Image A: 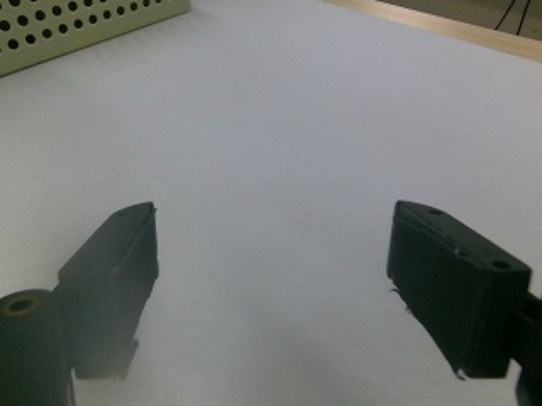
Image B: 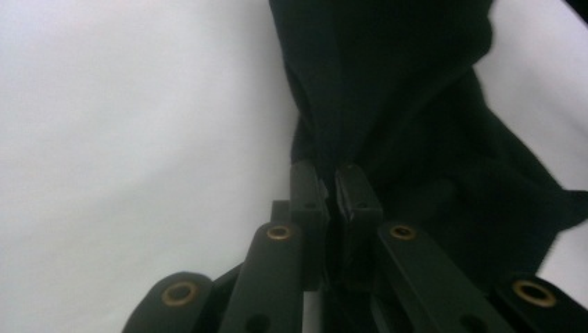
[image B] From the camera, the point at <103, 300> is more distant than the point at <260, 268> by 5.1 centimetres.
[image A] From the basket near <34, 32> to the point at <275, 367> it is 33.4 centimetres.
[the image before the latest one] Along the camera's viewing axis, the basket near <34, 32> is 30.0 centimetres out.
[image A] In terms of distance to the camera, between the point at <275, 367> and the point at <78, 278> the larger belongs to the point at <275, 367>.
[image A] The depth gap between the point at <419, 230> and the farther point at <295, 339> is 6.4 centimetres.
